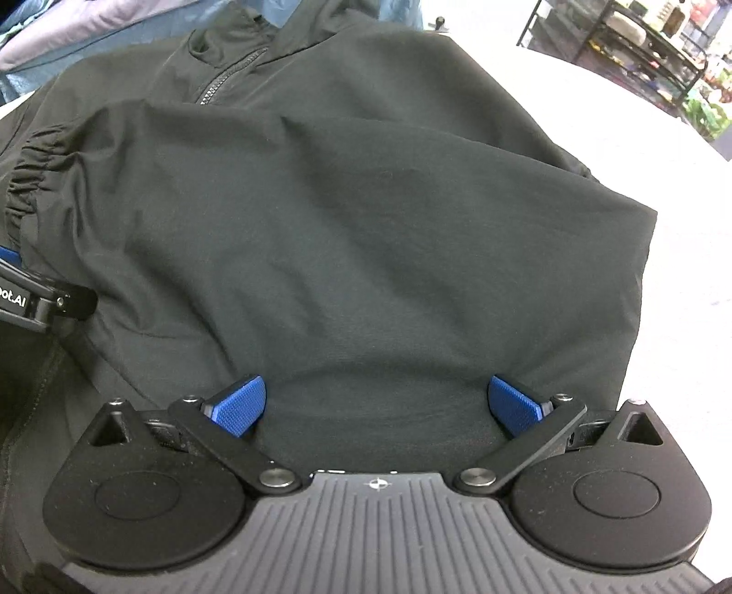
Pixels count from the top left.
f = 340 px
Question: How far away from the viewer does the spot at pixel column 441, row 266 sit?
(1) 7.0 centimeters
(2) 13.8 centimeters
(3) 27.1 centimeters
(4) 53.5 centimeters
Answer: 2

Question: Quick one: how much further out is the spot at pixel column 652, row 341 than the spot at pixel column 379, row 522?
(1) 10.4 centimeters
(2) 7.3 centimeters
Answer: 1

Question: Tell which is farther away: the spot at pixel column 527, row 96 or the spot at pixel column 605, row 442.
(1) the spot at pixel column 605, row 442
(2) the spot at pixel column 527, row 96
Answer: 2

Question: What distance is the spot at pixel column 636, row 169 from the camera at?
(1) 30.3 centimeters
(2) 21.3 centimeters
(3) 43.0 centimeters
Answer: 2

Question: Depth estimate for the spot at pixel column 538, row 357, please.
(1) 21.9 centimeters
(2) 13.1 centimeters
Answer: 2

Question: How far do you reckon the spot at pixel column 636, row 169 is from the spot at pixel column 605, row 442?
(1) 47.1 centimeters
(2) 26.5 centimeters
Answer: 2

